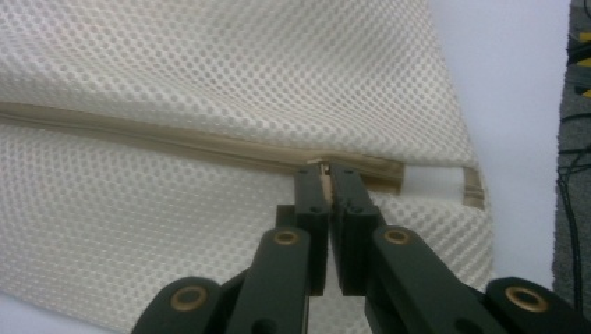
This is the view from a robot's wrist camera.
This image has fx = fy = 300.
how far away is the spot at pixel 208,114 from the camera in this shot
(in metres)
0.110 metres

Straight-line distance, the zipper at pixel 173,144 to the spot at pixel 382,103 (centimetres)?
8.8 centimetres

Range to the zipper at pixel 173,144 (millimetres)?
117 millimetres

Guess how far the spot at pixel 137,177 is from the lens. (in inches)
4.7 inches

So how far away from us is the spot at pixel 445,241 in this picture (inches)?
4.1 inches

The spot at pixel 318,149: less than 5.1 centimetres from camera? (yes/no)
No

